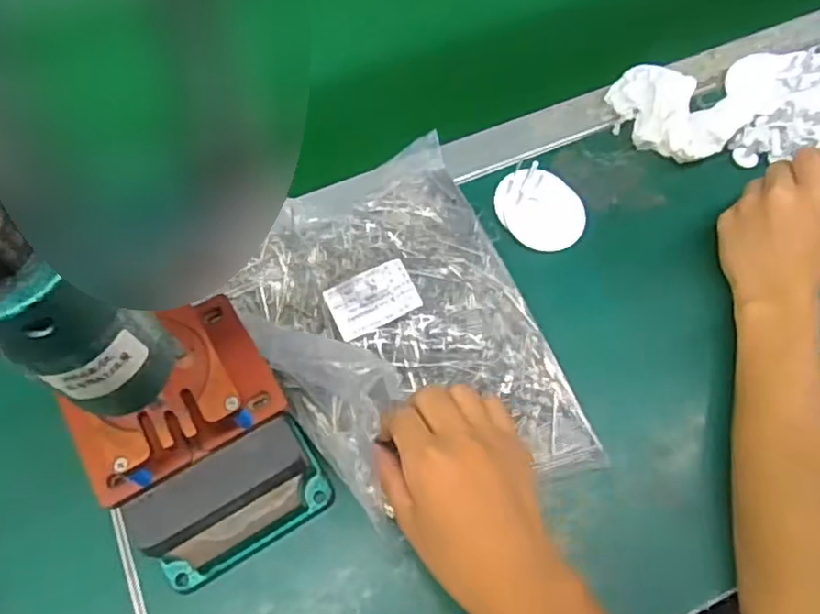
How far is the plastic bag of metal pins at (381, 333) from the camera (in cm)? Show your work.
Edge pixels: (420, 136), (593, 464)
True size ≈ 26.0 cm
Size in the image = √((593 - 420)² + (464 - 136)²) = 371 px
Focal length ≈ 650 px
Depth = focal length · true size / size in the image = 650 · 26.0 / 371 = 45.6 cm
